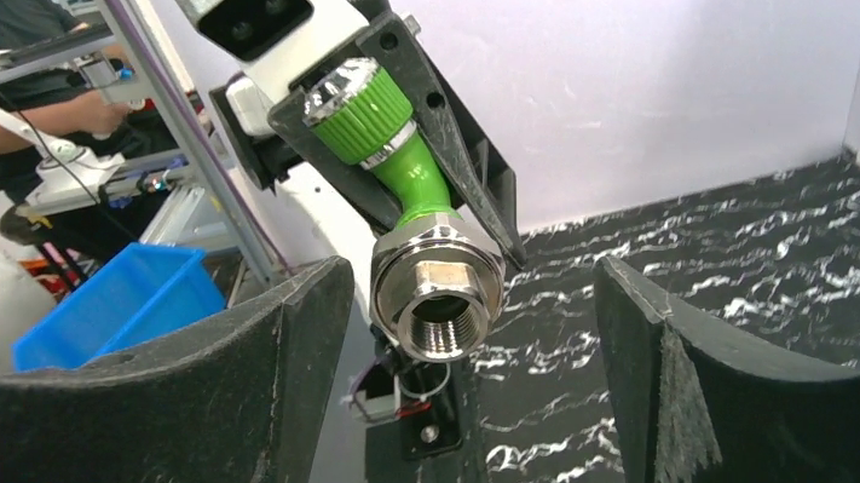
> Find: distance between gripper tips and the metal fitting at (438, 260). Answer in cm.
Around 0.9 cm to the metal fitting at (438, 260).
